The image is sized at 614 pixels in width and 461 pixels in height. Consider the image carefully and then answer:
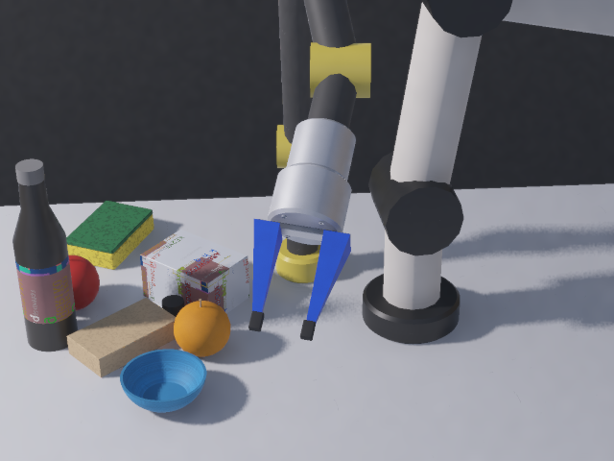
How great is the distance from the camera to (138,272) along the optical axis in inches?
63.82

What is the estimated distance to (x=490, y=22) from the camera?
1.293 meters

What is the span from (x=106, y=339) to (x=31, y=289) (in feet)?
0.336

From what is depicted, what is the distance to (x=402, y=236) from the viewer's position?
55.48 inches

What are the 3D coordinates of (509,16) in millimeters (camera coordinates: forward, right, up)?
(1319, 213, 224)

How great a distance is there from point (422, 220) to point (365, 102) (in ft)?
2.160

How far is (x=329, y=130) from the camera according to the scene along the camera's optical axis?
3.776 feet

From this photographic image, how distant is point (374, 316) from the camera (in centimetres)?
148.3

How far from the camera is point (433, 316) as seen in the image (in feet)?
4.819

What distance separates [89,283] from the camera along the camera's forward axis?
59.81 inches

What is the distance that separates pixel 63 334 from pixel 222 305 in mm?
192

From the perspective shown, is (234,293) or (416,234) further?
(234,293)

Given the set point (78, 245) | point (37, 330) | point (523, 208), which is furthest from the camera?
point (523, 208)

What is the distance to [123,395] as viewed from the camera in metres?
1.404

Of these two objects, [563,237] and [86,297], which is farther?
[563,237]

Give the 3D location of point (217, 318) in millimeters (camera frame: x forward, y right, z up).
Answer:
(1438, -102, -100)

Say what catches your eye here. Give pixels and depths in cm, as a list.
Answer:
- bottle [42, 264]: 141.4 cm
- sponge [110, 233]: 164.4 cm

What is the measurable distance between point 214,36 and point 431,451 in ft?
2.874
